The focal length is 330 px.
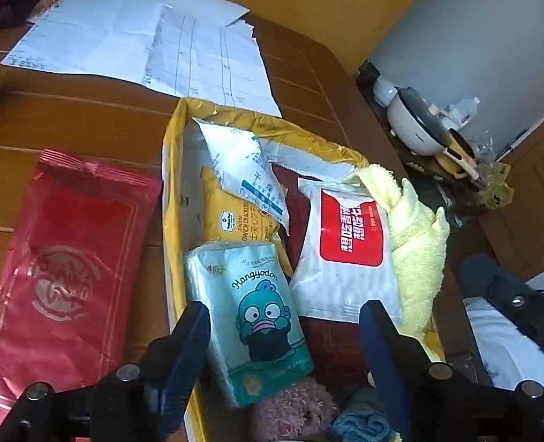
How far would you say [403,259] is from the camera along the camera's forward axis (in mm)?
199

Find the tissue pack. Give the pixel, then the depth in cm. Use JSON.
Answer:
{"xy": [247, 318], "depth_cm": 15.0}

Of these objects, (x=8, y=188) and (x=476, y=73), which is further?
(x=476, y=73)

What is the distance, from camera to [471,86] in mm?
1520

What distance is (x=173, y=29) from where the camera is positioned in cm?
34.6

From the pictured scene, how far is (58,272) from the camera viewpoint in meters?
0.129

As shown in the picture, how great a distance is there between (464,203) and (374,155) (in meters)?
1.467

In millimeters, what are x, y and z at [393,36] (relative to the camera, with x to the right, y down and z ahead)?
(533, -824, 1231)

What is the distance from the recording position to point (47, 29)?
0.246 m

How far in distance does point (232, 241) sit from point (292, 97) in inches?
10.34

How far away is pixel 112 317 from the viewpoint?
0.141 m

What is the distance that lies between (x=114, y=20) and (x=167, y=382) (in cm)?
39.6

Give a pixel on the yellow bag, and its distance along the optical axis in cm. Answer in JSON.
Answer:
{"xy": [174, 214], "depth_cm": 15.3}

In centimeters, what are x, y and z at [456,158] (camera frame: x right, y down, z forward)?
(72.5, -24.8, 114.3)

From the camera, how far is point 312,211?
212mm

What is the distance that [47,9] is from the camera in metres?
0.263

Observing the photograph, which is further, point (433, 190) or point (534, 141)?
point (534, 141)

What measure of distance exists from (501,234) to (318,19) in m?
2.493

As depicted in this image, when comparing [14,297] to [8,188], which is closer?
[14,297]
